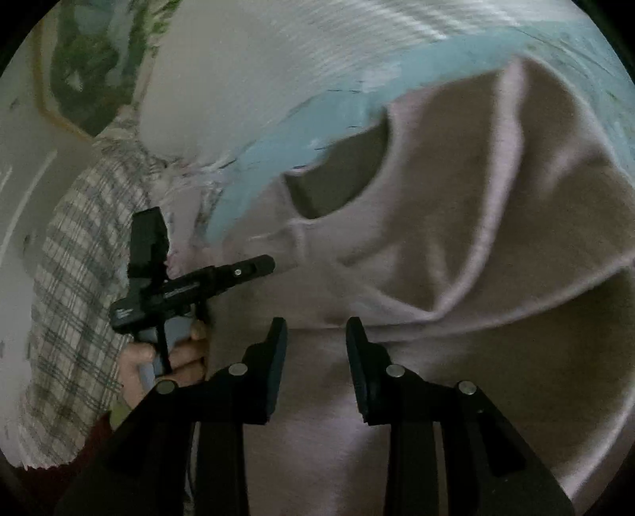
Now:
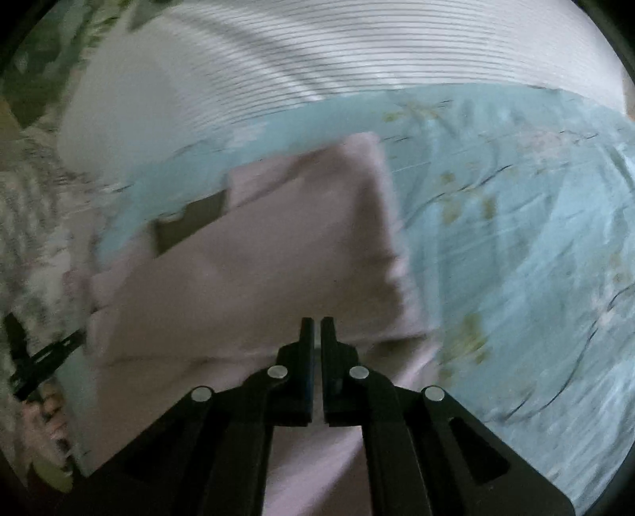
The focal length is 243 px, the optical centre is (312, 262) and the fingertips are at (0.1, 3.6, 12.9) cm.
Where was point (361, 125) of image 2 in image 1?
[510, 53]
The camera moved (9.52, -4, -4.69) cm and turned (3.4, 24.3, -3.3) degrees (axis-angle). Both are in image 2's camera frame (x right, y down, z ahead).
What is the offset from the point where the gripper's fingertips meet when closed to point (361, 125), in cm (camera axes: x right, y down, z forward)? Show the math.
In image 1: (510, 53)
Lens distortion: too large to triangulate
Depth by eye: about 24.8 cm
Right of the camera: about 5.7 cm
Down from the camera: about -16.0 cm
From the fingertips = (right, down, depth) - fingertips = (5.7, -16.0, 24.8) - (0.1, 3.6, 12.9) = (5.6, -19.6, 11.9) cm
Between the fingers? no
